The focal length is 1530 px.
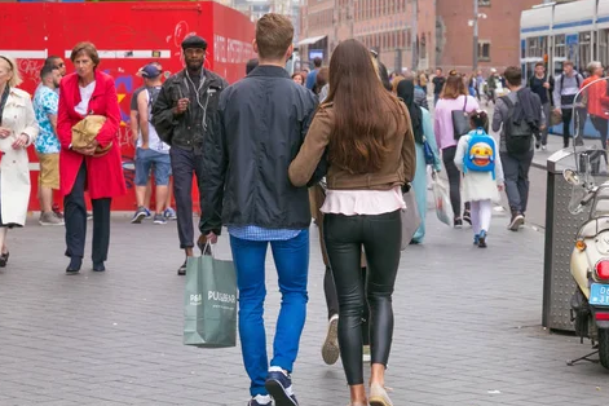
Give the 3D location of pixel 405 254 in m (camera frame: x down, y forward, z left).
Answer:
(0.47, 14.00, -0.92)

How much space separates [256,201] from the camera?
6.98m

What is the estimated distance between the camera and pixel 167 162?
16.9 m

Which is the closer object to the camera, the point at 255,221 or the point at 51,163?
the point at 255,221

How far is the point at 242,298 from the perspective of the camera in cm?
719

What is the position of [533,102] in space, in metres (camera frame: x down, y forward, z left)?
(-1.04, 15.97, -2.39)

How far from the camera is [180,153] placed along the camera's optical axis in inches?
472

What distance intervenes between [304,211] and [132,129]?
10413mm

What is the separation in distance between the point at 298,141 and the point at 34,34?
1104cm

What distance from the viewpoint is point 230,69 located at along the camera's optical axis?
1925 cm

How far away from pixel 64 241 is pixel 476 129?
4.20m

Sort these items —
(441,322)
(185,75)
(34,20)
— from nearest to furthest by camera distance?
(441,322), (185,75), (34,20)

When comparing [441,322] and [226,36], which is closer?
[441,322]

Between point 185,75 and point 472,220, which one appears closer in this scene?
point 185,75

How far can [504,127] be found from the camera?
15966 mm

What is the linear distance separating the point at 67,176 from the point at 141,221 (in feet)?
16.1

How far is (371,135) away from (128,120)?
11184 mm

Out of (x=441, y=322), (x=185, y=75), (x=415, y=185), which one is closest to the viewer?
(x=441, y=322)

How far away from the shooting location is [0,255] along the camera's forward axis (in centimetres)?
1257

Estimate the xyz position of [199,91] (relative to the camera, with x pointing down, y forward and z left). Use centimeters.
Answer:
(-88, 1204, 82)

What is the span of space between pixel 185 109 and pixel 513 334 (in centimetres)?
369

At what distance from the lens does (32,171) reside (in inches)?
693

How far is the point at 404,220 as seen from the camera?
25.7ft
